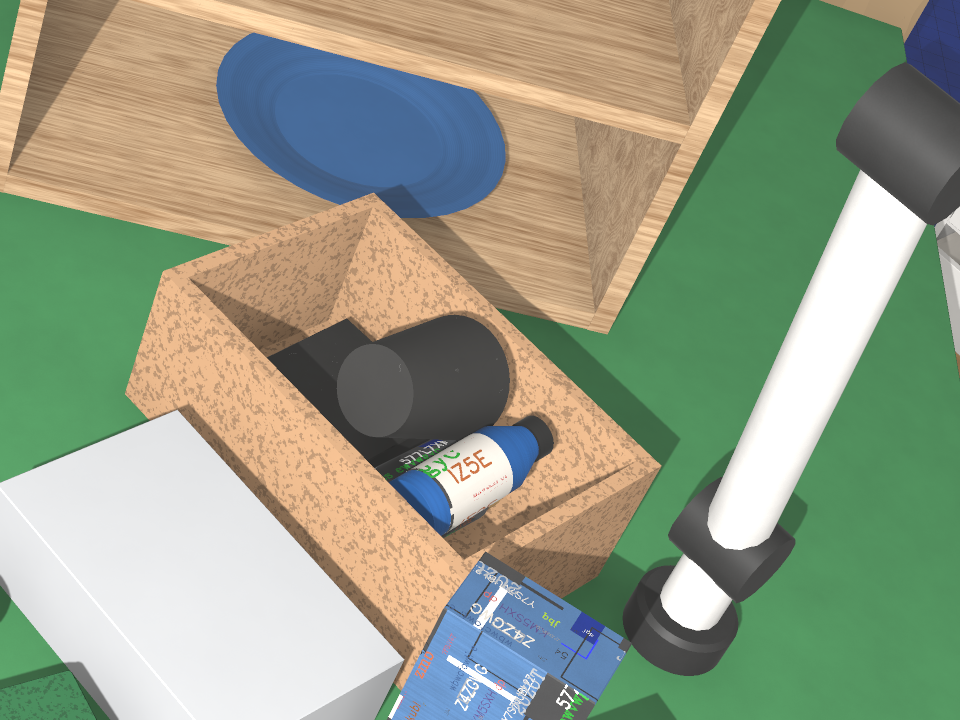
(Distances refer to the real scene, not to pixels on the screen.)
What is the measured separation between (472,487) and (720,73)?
37.6 cm

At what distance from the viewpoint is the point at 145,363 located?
1409mm

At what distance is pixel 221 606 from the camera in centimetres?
123.9

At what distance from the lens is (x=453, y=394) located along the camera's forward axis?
1346 millimetres

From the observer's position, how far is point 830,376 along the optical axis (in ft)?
3.91

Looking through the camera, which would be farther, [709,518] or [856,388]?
[856,388]

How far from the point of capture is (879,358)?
176.4 centimetres

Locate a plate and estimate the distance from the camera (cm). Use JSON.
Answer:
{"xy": [360, 128], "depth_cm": 171.3}

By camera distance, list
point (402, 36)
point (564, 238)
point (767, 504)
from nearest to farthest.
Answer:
1. point (767, 504)
2. point (402, 36)
3. point (564, 238)

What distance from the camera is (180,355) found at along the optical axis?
4.521 feet

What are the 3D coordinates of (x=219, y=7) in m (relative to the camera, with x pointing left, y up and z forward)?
(0.183, 0.248, 1.436)

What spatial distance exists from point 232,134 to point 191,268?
31.0cm

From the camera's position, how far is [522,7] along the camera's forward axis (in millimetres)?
1560

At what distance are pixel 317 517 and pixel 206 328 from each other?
0.14 m

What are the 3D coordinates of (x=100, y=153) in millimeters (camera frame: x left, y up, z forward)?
(295, 160, 1586)

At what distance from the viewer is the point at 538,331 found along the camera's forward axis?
163.7 centimetres

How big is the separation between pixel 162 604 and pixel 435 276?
0.35 meters

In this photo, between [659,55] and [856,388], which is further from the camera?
[856,388]
